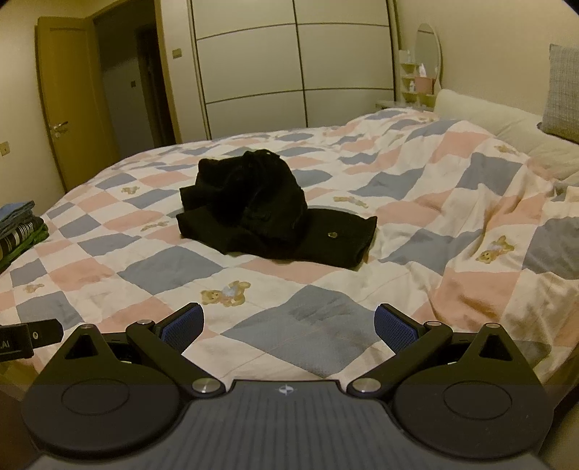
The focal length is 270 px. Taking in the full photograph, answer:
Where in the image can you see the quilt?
[253,325]

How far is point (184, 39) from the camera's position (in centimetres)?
171.6

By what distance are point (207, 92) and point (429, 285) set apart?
2.347 meters

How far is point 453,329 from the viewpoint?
0.886ft

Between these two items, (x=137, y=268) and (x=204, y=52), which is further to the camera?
(x=204, y=52)

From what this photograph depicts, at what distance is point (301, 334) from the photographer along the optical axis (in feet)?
1.007

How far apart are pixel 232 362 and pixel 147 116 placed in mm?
3757

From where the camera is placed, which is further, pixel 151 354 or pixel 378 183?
pixel 378 183

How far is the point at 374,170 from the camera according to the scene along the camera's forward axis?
28.18 inches

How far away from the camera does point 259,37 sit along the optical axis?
1.767m

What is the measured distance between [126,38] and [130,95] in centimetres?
87.8

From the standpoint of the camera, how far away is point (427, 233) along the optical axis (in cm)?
45.2

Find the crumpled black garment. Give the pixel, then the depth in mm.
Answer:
[269, 209], 459 mm

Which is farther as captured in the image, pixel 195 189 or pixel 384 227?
pixel 195 189

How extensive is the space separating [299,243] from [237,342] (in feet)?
0.648

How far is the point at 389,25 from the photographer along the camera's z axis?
1658 millimetres

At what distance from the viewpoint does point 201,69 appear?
1.895 meters

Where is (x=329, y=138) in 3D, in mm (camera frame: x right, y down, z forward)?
(187, -472, 1131)

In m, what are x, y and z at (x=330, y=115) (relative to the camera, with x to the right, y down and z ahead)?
(0.376, -1.125, 2.155)
